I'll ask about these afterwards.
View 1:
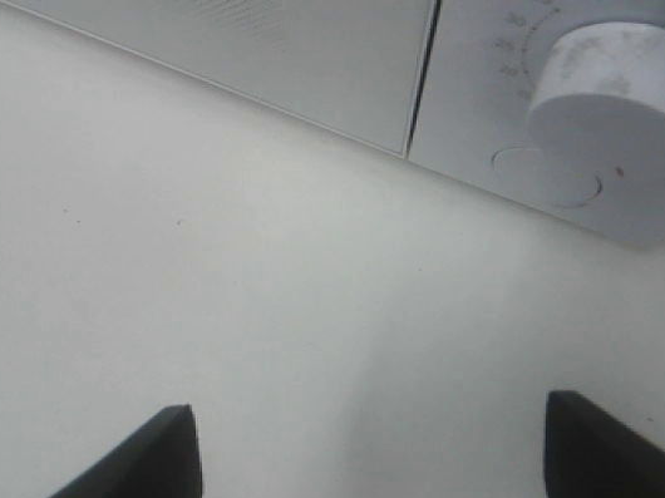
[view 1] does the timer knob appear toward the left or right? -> Right.
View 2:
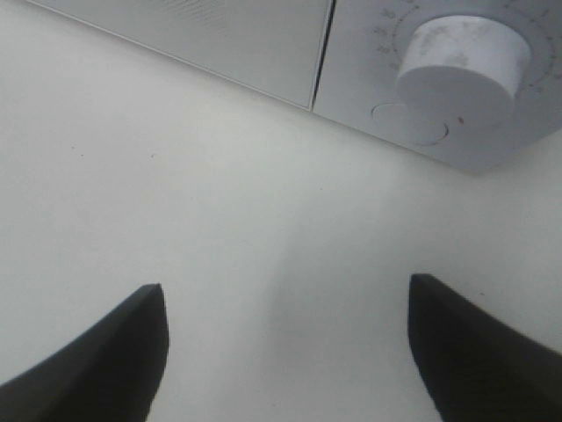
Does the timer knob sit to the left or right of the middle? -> Right.
